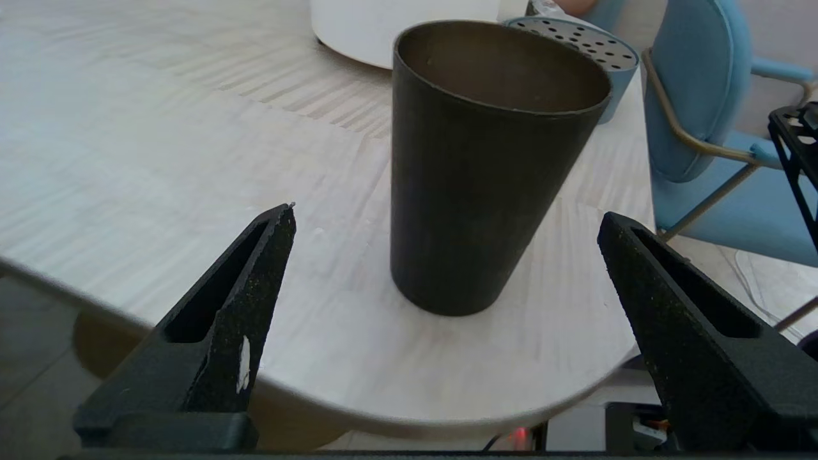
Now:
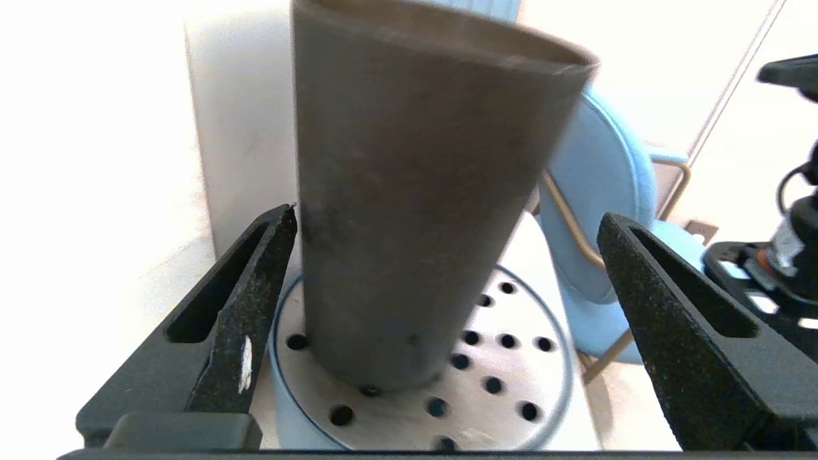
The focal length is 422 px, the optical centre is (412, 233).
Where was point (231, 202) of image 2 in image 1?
out of view
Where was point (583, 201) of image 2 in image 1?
[682, 89]
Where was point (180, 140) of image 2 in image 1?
out of view
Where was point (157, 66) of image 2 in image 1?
out of view
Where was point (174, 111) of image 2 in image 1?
out of view
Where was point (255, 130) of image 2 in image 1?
out of view
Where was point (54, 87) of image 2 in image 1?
out of view
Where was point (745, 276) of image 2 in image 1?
[800, 128]
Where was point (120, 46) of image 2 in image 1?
out of view
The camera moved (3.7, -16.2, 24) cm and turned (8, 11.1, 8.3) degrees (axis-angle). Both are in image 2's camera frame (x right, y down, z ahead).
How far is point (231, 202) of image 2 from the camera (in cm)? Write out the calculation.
In image 1: out of view, so can't triangulate
Estimated depth ≈ 14.0 cm
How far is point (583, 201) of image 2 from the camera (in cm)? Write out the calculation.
In image 1: (682, 89)
Lens distortion: small
With the camera's turn undone = (682, 89) rotated by (-8, -11.1, -8.3) degrees = (555, 135)
Disparity in y = 135 - 201 = -66 px
Pixels from centre = 135 - 233 = -98 px
Depth = (focal length × move down - pixels from centre × move ahead) / disparity = (422 × (-16.2) - (-98) × 24) / (-66) = (-6836.4 - (-2352)) / (-66) = -4484.4 / (-66) = 67.9 cm
